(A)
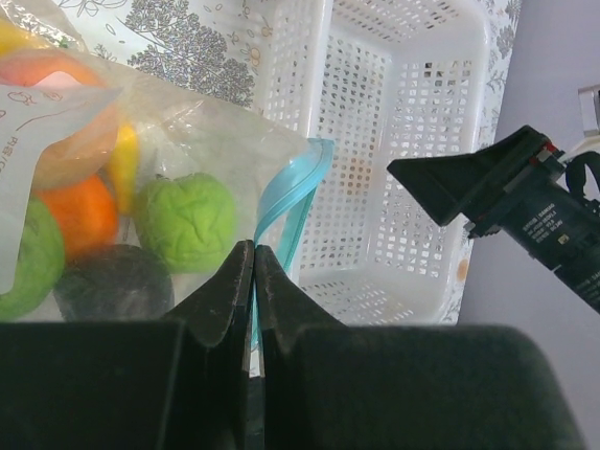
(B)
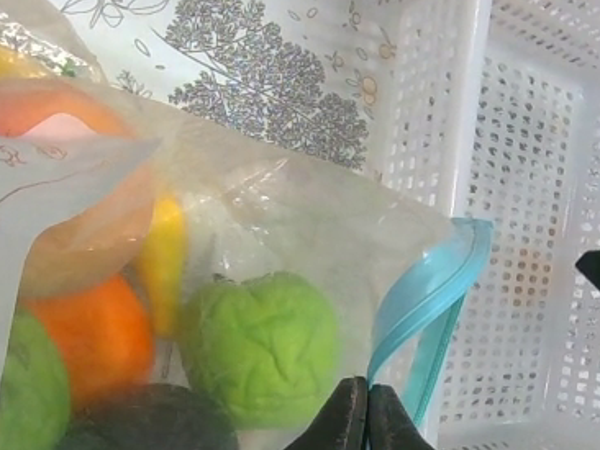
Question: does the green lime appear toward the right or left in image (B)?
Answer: left

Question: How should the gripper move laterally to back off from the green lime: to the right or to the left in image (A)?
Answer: right

